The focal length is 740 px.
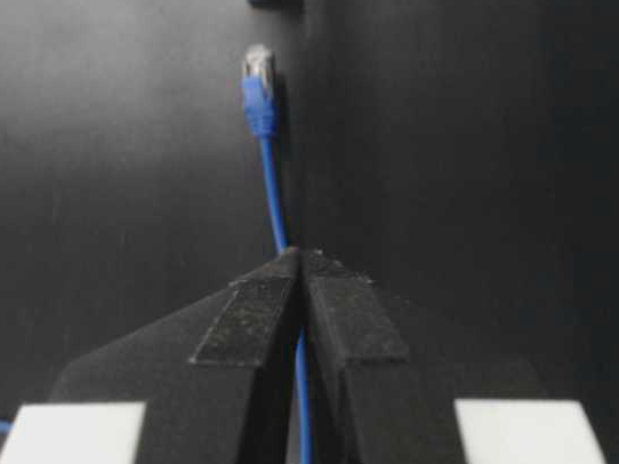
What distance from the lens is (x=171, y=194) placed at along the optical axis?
0.305 m

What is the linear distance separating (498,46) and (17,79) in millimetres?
203

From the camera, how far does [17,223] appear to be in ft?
1.012

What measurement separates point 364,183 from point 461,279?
2.12 inches

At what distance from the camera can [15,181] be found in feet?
1.021

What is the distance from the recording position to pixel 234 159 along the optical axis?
0.305 m

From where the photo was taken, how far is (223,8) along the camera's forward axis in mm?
315

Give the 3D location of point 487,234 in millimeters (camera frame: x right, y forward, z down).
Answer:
(70, 293, 1)

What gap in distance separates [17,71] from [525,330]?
237mm

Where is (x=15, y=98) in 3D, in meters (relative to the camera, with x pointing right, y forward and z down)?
(-0.126, 0.317, -0.057)

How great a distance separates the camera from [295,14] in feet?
1.024

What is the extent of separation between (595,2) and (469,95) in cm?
6.3

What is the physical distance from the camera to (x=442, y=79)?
0.303 metres

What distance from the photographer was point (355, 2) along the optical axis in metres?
0.311

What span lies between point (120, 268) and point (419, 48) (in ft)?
0.498

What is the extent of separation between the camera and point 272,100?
296 millimetres

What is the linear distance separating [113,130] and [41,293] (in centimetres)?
7.4

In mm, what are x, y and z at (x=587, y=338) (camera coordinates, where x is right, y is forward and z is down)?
(106, 284, 41)
